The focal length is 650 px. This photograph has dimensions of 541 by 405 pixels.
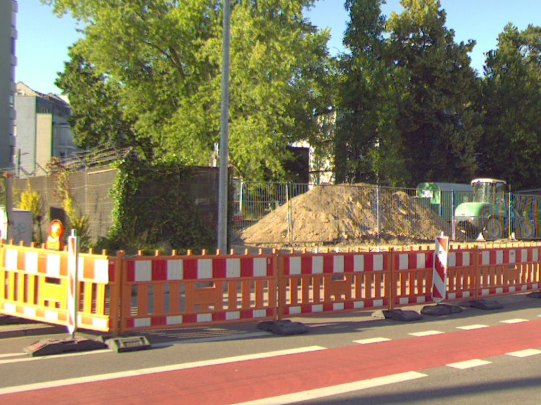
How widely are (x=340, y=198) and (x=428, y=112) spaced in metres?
26.9

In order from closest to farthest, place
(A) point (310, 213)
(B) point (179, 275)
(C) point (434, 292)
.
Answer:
(B) point (179, 275)
(C) point (434, 292)
(A) point (310, 213)

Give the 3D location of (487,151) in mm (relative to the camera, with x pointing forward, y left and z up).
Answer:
(49970, -17297, 3980)

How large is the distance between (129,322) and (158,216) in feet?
21.6

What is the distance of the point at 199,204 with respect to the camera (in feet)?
49.8

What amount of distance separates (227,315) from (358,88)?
38.1 meters

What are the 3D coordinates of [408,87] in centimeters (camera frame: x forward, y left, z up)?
(4954, -1075, 862)

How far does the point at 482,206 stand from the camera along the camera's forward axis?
26.6 meters

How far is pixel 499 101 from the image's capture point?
50.0 metres

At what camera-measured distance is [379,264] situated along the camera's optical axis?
10.3 meters

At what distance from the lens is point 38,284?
12.2 m

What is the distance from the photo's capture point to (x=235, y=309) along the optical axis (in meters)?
9.01

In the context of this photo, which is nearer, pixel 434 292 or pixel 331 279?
pixel 434 292

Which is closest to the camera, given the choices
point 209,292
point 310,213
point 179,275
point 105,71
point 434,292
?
point 179,275

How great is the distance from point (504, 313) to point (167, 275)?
545 centimetres

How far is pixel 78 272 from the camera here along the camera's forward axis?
8703mm

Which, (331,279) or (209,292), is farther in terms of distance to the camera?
(331,279)

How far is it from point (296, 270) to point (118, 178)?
6.12 metres

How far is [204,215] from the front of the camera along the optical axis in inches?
601

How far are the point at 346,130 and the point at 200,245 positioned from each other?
3158 cm

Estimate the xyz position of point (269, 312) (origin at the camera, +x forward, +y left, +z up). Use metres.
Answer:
(9.23, -0.02, -1.50)

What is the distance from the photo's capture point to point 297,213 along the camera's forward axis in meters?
22.3

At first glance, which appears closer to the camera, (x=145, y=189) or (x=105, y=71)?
(x=145, y=189)
